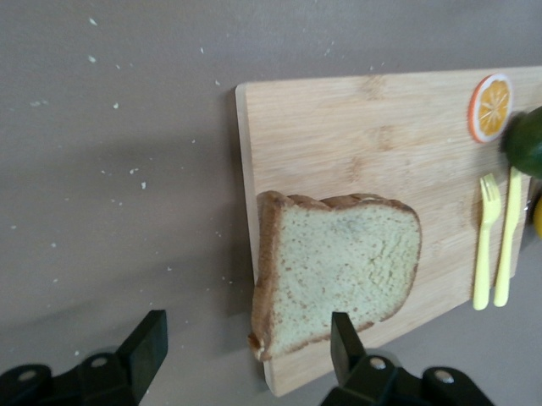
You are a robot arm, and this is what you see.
**Find a wooden cutting board and give the pixel. Don't guess: give "not visible" if it isn't shown.**
<372, 143>

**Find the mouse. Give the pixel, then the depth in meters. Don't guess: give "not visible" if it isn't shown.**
not visible

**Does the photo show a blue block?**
No

